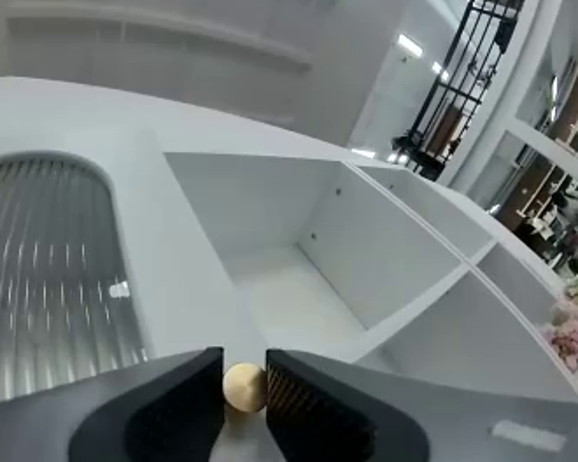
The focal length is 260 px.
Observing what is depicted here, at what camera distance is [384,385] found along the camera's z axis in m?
0.079

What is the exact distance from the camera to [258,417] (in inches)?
4.57

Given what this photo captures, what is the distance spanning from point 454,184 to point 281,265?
3968mm

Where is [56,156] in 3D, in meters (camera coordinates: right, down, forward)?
(-0.219, -0.073, 0.188)

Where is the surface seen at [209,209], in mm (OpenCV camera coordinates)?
(-130, -36, 416)

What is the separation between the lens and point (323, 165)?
515mm

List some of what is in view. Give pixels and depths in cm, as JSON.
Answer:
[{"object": "small round wooden knob", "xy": [244, 389], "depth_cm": 11.2}]

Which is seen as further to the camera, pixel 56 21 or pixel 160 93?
pixel 160 93

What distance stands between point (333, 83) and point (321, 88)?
0.817ft

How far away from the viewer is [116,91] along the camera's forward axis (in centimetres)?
116.6

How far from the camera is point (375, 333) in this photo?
213 millimetres

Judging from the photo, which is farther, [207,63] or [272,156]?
[207,63]

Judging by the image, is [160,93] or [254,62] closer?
[160,93]

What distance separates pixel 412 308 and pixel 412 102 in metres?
6.665

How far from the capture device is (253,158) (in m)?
0.406

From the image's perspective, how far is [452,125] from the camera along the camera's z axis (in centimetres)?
367.5

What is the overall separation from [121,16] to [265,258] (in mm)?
4064

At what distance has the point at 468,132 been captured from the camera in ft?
10.689
